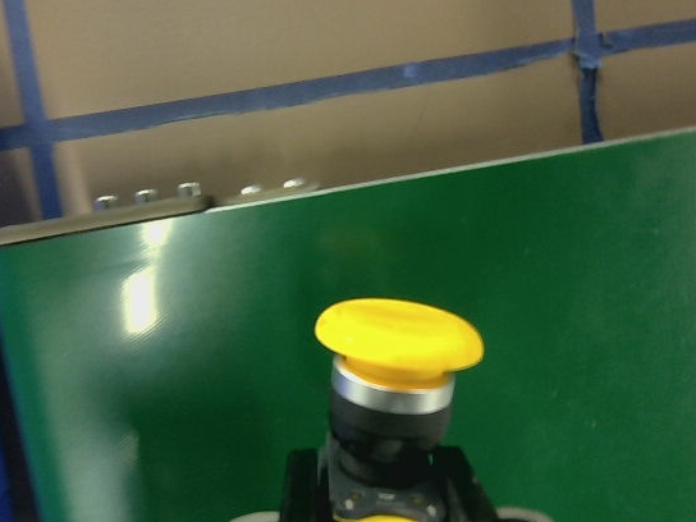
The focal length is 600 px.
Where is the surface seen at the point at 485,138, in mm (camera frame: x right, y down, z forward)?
(63, -56, 276)

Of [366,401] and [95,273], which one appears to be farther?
[95,273]

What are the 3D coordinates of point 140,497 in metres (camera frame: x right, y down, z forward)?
(-0.077, 0.088, 0.219)

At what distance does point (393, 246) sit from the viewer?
21.2 cm

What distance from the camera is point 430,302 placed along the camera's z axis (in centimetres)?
21.6

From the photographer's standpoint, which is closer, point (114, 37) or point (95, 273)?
point (95, 273)

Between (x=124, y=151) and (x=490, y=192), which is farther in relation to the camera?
(x=124, y=151)

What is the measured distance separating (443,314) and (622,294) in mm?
110

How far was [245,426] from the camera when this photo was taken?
218 mm

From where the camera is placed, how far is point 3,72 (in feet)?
0.865

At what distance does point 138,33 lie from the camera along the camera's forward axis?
0.866 feet

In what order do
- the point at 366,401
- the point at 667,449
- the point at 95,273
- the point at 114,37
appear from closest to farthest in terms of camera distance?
the point at 366,401 → the point at 95,273 → the point at 667,449 → the point at 114,37

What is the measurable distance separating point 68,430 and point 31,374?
0.080ft

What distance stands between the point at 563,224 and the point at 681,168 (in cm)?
4.5

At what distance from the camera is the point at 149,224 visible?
0.671 feet

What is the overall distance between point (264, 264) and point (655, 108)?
0.648 ft

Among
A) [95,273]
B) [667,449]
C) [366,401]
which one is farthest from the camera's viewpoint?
[667,449]

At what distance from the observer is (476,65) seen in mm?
271

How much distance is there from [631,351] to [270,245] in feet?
0.450

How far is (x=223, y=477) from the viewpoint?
0.220 m

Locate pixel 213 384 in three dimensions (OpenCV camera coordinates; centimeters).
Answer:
(-4.9, 4.5, 21.5)

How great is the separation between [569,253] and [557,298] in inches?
0.66

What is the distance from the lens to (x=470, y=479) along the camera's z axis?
0.434 ft
